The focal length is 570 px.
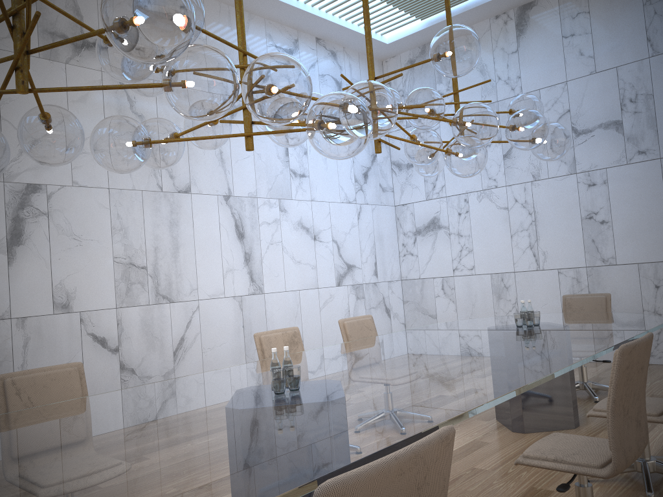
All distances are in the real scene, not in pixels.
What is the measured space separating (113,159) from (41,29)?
3.87m

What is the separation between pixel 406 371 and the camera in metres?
3.16

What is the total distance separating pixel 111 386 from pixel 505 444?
383cm

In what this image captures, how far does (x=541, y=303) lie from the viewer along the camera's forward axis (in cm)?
799

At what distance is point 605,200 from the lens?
24.3ft

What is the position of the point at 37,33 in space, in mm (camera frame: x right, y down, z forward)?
(-2873, -2106, 5618)

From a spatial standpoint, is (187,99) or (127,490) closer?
(127,490)

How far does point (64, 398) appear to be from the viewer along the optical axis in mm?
3369

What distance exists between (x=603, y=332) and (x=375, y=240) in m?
5.29

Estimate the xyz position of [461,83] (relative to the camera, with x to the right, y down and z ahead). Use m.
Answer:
(1.99, -2.52, 8.77)

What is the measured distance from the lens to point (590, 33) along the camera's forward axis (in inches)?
295

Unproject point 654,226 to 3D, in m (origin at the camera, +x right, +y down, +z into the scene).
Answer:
(3.95, -0.27, 7.01)

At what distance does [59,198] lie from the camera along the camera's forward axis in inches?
221

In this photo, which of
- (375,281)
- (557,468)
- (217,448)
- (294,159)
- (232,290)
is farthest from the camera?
(375,281)

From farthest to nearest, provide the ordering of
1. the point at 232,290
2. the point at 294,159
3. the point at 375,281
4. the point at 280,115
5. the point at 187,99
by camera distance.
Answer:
the point at 375,281 > the point at 294,159 > the point at 232,290 > the point at 280,115 > the point at 187,99

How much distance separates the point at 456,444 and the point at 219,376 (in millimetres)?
2068

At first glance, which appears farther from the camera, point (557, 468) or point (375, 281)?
point (375, 281)

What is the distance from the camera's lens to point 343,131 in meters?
2.30

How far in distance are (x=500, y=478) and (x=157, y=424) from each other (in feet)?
7.81

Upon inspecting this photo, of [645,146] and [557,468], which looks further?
[645,146]

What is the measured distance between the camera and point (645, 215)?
7087 mm

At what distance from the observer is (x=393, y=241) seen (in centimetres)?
954

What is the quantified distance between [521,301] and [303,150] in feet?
13.8
